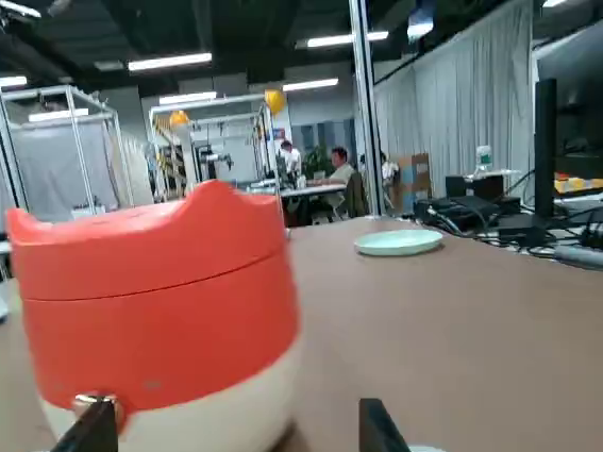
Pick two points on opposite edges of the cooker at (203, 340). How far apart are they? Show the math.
Real span: about 15.5 cm
Edge pixels: (33, 365), (300, 326)
Span in pixels = sqrt((300 - 33)^2 + (365 - 326)^2) = 270 px
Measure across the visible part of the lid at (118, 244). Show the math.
Real span: about 14.5 cm
Edge pixels: (13, 260), (282, 221)
Span in pixels = sqrt((282 - 13)^2 + (260 - 221)^2) = 272 px
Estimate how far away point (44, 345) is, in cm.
21.5
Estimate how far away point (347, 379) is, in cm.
38.3
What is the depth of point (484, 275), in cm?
62.7
